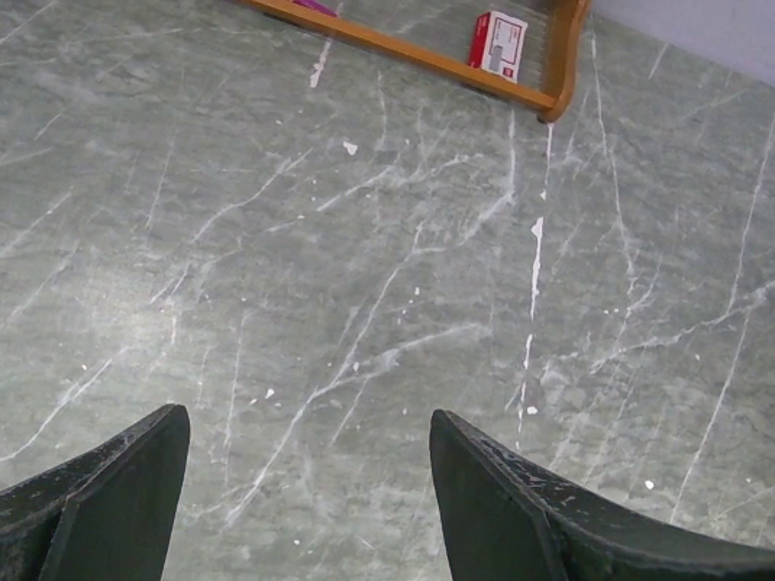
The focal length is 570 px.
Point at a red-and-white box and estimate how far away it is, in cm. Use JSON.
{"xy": [496, 51], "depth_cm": 51.0}
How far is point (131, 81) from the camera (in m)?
0.447
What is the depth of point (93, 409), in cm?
37.1
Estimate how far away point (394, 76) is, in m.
0.506
